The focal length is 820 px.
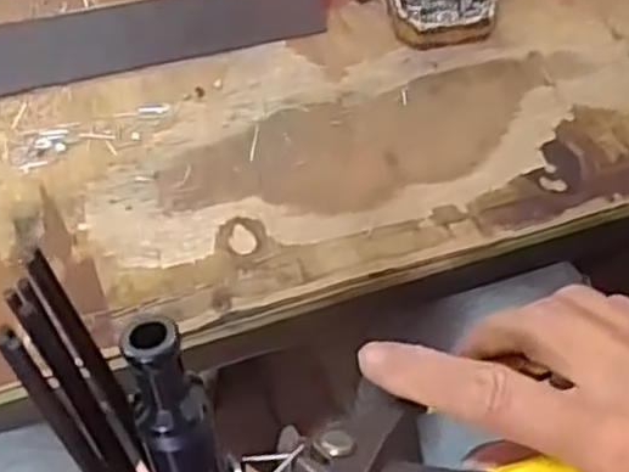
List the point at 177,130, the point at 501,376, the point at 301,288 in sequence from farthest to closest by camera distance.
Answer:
the point at 177,130 > the point at 301,288 > the point at 501,376

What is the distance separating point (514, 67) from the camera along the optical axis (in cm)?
46.6

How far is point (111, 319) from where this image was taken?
402 mm

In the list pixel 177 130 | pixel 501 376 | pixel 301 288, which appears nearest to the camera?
pixel 501 376

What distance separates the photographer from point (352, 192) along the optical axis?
1.420 ft

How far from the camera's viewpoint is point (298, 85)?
0.467 metres

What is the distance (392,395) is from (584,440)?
0.199 ft

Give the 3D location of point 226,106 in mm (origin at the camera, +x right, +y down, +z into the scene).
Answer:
(-50, -73, 463)

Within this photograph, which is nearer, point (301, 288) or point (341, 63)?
point (301, 288)

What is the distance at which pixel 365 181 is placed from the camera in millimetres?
436

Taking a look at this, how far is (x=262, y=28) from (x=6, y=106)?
6.00 inches

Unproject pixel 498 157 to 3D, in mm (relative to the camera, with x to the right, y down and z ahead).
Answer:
(98, -42, 435)

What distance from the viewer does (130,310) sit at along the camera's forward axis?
0.402 metres

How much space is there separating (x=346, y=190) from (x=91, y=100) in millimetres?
157

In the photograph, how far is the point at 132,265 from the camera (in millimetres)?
416

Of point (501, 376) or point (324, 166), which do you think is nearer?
point (501, 376)

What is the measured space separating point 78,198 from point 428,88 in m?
0.201

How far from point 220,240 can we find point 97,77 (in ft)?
0.442

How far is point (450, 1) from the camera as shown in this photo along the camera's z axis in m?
0.482

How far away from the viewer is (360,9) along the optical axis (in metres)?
0.490

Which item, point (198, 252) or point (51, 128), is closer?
point (198, 252)

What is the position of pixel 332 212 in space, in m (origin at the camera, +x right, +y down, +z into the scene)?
(0.010, -0.012, 0.427)

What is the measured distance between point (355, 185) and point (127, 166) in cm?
12.5
